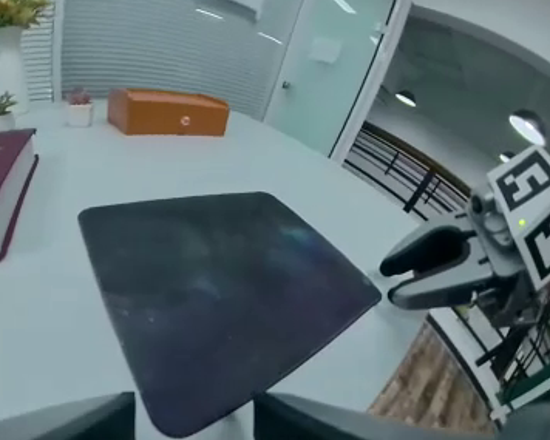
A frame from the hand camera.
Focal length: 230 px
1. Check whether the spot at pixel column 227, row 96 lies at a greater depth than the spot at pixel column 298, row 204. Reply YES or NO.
YES
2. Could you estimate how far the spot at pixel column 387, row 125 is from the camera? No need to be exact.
Its depth is about 528 cm.
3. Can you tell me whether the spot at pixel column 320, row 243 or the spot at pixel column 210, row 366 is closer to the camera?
the spot at pixel column 210, row 366
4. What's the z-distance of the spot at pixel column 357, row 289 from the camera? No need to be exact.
About 25 cm from the camera.
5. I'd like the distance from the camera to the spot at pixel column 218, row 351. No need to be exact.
I'd say 12 cm.
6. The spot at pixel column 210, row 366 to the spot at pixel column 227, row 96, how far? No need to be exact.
137 cm or so.
